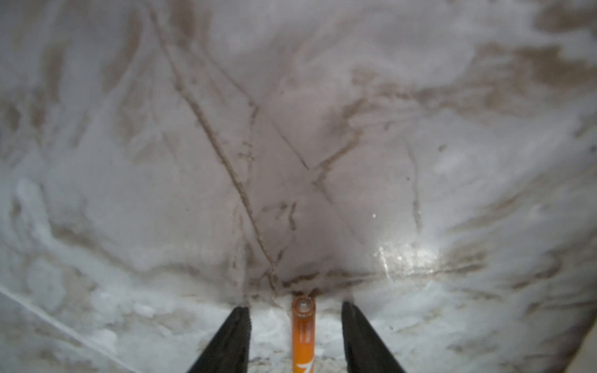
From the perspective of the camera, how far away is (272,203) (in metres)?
0.080

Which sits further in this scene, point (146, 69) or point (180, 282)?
point (180, 282)

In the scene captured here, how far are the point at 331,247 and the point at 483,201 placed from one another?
0.177ft

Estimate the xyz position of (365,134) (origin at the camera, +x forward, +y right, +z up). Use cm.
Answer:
(7.0, 2.2, 1.6)

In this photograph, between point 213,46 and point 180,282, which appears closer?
point 213,46

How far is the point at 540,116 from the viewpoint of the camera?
2.53 inches

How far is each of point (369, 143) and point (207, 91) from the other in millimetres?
55

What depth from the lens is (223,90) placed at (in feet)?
0.230

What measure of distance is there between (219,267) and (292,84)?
7.3cm

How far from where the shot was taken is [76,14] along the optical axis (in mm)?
68

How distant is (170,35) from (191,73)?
0.011 meters

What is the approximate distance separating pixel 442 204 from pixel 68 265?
0.531 feet

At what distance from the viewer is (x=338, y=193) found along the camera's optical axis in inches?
3.02

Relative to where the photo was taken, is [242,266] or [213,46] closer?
[213,46]

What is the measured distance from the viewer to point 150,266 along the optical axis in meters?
0.094

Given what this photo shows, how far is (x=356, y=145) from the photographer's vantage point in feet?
0.234

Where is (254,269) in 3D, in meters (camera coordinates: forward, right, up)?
(0.089, -0.018, -0.033)

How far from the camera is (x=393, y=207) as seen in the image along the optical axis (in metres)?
0.076

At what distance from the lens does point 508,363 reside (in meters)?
0.092

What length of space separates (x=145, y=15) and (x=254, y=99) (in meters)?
0.038

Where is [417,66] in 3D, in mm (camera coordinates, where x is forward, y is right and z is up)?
(64, 34, 32)
